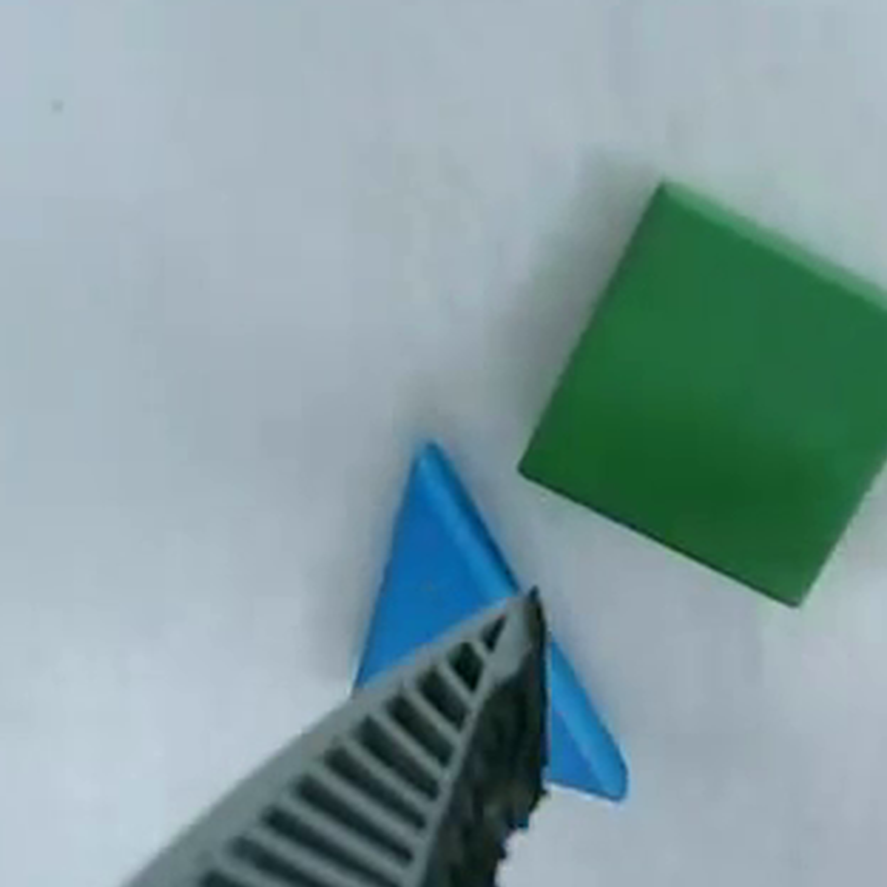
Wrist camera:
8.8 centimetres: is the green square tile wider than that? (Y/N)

N.

